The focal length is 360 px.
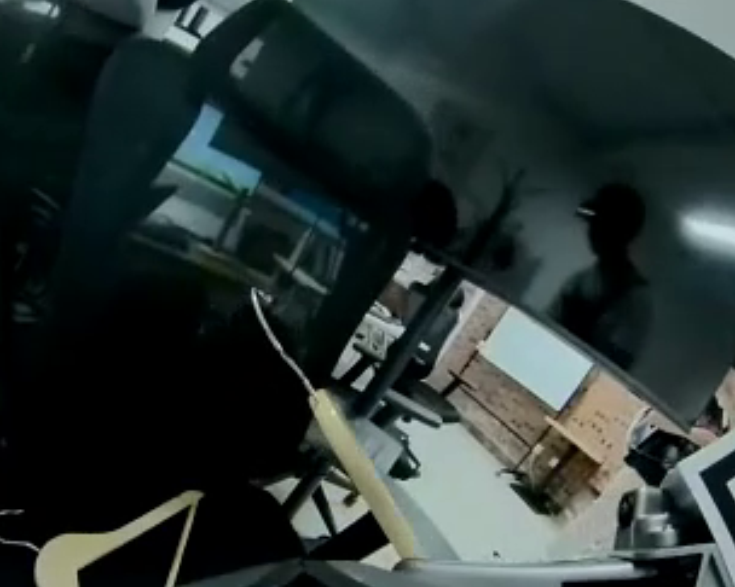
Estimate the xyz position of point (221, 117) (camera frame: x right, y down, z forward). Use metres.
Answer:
(-0.174, -0.227, 0.422)

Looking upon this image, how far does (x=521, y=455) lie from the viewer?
10.856ft

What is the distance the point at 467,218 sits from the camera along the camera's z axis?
685 millimetres

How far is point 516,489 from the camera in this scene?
2.955 metres

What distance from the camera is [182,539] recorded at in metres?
0.377

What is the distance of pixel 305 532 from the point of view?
3.468 feet

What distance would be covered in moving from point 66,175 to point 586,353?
2.950 ft

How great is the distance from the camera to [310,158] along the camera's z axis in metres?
0.493

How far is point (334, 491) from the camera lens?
4.790ft

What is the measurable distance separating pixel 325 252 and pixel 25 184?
1.602ft

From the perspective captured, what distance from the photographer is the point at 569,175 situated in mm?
630

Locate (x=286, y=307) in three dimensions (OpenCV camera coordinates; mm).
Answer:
(-119, 20, 530)

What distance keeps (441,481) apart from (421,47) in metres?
2.334

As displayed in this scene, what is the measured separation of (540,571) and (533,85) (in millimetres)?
793

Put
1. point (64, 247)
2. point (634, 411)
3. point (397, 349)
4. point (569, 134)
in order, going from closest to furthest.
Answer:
point (64, 247), point (569, 134), point (397, 349), point (634, 411)

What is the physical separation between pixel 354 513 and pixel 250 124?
1.513 metres

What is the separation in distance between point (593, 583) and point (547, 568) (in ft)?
0.058

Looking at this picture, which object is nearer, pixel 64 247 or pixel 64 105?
pixel 64 247

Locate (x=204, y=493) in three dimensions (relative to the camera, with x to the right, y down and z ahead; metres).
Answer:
(-0.258, 0.318, 0.482)

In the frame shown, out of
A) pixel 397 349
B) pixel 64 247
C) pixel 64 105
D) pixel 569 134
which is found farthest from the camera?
pixel 397 349

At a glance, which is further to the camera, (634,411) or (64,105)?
(634,411)

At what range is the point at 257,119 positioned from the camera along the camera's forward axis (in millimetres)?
439
